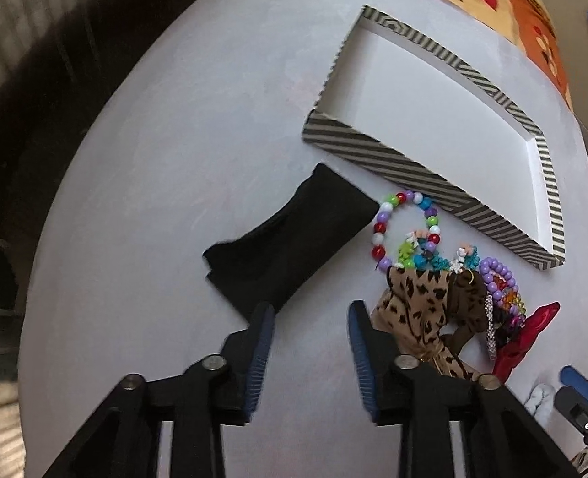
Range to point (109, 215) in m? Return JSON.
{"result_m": 0.162}
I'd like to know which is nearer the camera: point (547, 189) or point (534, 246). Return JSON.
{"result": "point (534, 246)"}
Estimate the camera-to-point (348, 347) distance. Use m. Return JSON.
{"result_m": 0.176}
